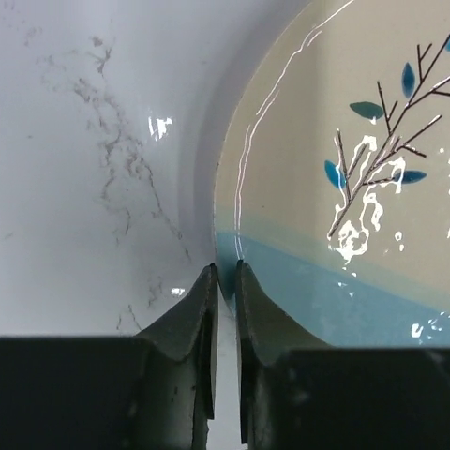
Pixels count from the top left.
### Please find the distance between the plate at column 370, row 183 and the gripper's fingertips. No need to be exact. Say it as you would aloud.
seven centimetres

